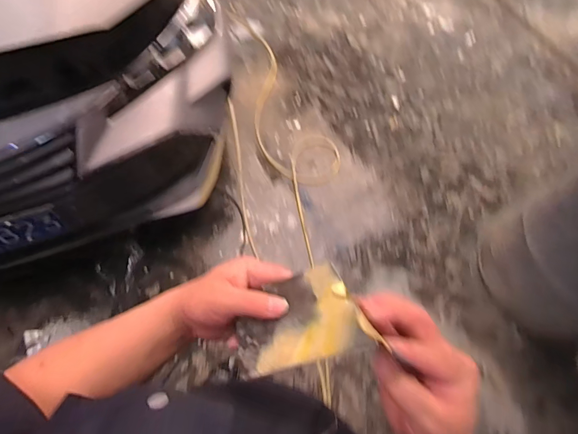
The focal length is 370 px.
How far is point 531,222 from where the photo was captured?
1.385 m

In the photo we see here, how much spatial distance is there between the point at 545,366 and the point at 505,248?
0.480 m

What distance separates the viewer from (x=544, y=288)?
1.471m

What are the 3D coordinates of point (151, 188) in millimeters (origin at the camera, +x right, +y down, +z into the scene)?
(-474, -101, 1238)

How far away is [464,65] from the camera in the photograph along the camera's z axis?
2.091m

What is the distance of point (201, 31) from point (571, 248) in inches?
54.89

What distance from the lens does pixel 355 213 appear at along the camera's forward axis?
1.682m

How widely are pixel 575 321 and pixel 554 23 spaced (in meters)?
1.690

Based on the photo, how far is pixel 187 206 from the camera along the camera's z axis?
1.393 metres

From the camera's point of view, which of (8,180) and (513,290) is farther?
(513,290)

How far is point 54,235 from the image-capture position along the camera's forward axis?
3.613 feet

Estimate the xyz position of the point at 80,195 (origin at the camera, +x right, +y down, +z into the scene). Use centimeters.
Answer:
(-58.9, -6.2, 100.7)

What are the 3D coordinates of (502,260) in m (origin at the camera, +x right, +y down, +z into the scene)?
(0.868, 0.173, 1.559)

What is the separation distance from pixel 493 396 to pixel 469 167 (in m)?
1.002

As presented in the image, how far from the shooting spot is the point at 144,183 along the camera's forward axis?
1.179m

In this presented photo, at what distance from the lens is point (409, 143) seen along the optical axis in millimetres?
1840

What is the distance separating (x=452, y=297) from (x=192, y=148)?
1217 mm

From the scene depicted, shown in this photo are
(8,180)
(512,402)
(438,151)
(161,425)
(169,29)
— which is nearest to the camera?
(161,425)

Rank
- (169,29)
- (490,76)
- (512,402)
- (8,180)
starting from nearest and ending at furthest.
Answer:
(8,180), (169,29), (512,402), (490,76)

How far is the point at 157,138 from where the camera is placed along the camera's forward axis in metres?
1.055

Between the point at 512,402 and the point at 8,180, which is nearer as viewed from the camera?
the point at 8,180

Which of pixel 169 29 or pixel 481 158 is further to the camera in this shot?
pixel 481 158

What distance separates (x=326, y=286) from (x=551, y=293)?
1.503 metres
